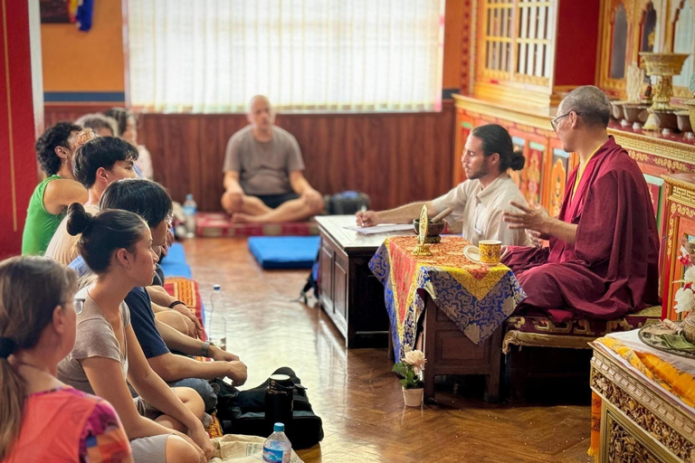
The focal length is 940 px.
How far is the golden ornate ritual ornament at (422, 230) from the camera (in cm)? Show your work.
Edges: (424, 204), (423, 256)
Actual span ≈ 23.5 cm
Apparent span = √((424 - 423)² + (256 - 204)²) = 52 px
Distance = focal length · actual span / apparent span = 940 · 23.5 / 52 = 424.8 cm
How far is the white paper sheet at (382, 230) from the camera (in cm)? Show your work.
Edges: (344, 229), (413, 226)
Actual span ≈ 37.0 cm
Apparent span = √((413 - 344)² + (229 - 226)²) = 69 px
Distance = focal length · actual span / apparent span = 940 · 37.0 / 69 = 504.1 cm
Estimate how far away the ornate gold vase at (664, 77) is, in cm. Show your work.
Edges: (664, 52), (664, 110)
Actual span ≈ 30.8 cm
Apparent span = 110 - 52 = 58 px
Distance = focal length · actual span / apparent span = 940 · 30.8 / 58 = 499.2 cm
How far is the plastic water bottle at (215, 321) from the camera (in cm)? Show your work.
Edges: (217, 284), (217, 347)
Actual span ≈ 34.8 cm
Apparent span = 347 - 284 = 63 px
Distance = focal length · actual span / apparent span = 940 · 34.8 / 63 = 519.2 cm
